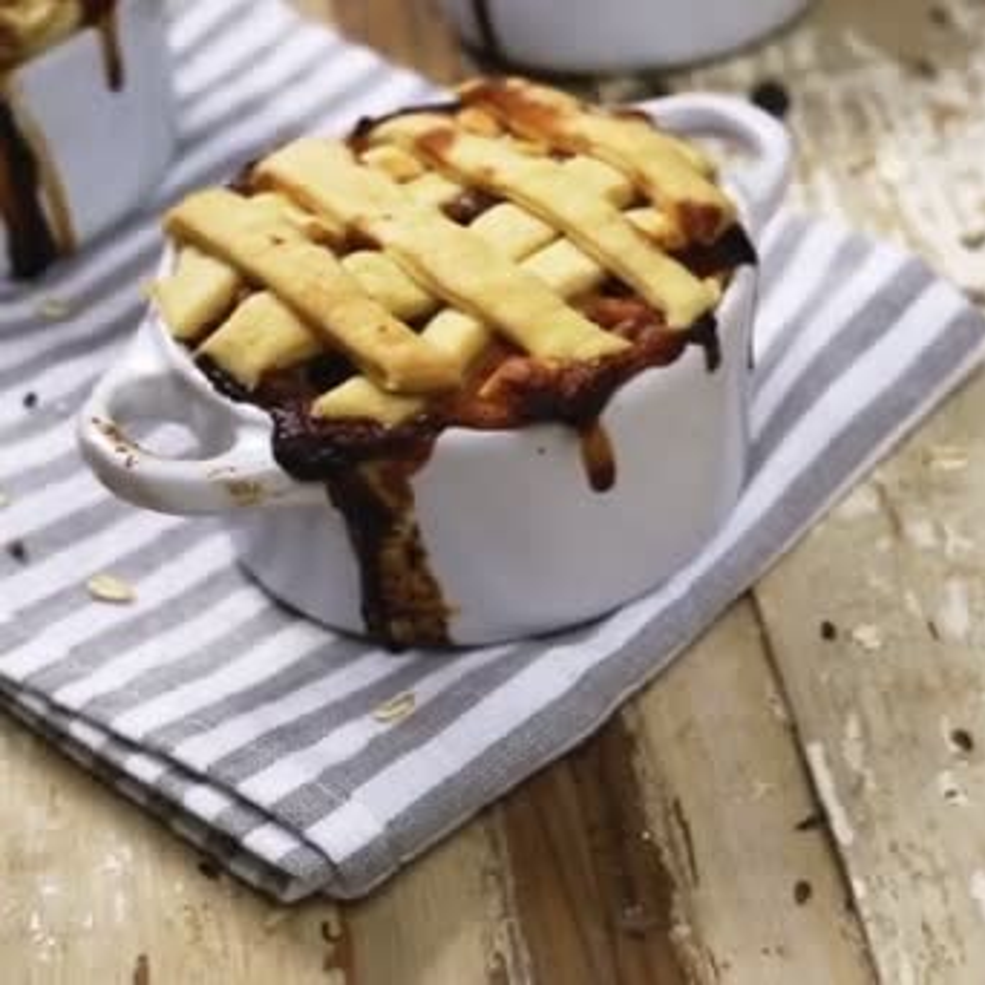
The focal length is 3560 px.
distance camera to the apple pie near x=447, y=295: 0.633 m.
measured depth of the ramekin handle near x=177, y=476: 0.610 m.
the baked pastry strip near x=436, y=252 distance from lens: 0.639 m.
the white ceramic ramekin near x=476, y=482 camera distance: 0.626 m.
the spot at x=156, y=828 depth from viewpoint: 0.637 m.
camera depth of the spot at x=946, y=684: 0.658 m.
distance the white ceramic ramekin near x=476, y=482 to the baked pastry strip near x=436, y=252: 0.044 m.
